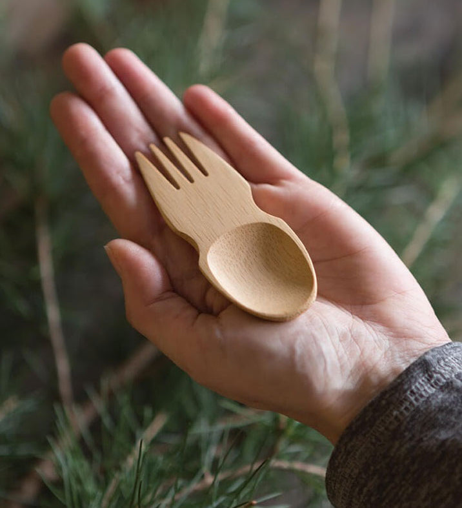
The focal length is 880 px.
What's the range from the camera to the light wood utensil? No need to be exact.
341 mm.
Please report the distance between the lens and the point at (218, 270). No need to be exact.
330 mm.
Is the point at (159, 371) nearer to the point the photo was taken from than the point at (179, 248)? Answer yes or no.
No.
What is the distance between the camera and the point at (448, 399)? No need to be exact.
310 mm.
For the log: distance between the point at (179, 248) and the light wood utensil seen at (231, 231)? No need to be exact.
23 mm.
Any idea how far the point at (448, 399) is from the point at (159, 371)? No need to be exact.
159 mm.
